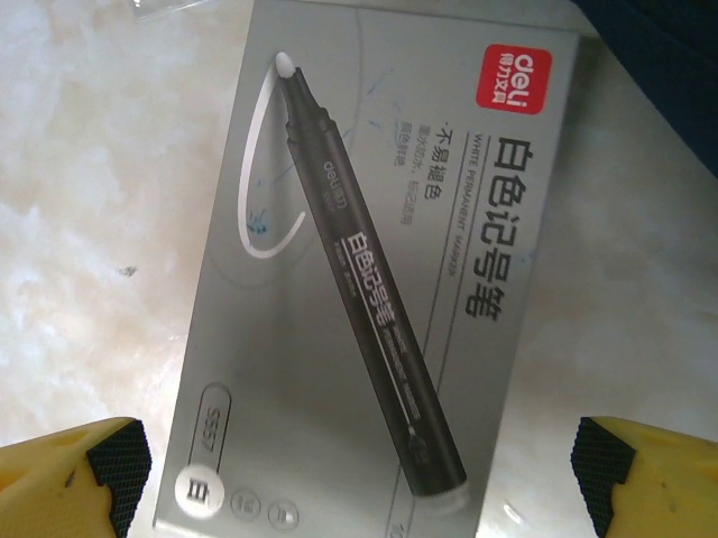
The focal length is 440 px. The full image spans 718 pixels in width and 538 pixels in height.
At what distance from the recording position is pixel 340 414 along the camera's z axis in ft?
0.377

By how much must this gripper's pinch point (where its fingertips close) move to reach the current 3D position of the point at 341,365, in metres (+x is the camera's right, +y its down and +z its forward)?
(-0.005, -0.011, 0.022)

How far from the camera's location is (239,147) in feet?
0.401

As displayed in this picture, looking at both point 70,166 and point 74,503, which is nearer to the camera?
point 74,503

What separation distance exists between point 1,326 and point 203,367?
0.332 feet

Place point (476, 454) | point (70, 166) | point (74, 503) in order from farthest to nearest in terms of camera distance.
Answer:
point (70, 166), point (476, 454), point (74, 503)

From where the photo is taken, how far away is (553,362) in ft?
0.443

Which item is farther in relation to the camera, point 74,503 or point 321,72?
point 321,72

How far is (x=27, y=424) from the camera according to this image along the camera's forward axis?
0.531 ft

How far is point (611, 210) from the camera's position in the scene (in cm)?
13.3

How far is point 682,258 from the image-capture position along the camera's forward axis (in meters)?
0.130

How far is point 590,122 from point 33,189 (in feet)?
0.641

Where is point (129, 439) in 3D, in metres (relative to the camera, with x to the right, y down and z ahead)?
(-0.046, 0.033, 0.087)

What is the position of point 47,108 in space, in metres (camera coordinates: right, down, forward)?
(-0.116, -0.062, 0.162)

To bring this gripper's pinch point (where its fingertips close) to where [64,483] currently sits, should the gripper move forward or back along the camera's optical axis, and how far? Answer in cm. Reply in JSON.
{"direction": "back", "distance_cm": 2.4}

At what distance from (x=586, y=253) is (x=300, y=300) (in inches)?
3.45

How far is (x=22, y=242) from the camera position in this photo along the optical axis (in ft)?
0.535

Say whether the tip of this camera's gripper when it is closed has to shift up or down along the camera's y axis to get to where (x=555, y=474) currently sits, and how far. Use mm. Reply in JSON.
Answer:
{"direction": "down", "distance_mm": 26}

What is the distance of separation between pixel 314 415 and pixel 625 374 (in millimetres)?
94

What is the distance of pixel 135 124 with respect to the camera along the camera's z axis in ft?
0.514

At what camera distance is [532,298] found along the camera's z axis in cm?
13.6

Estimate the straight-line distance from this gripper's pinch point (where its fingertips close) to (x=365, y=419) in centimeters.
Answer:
2.1

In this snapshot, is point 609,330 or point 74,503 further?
point 609,330

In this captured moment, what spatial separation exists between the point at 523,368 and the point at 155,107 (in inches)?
6.03

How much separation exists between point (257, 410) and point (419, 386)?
0.044 m

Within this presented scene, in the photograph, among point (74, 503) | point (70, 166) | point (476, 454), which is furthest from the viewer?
point (70, 166)

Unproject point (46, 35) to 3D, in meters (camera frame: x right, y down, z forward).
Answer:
(-0.116, -0.089, 0.163)
